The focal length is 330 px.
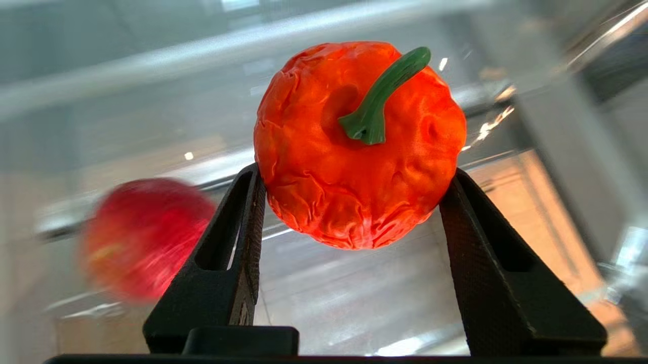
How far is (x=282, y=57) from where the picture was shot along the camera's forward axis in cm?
31.1

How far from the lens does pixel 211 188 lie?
0.298m
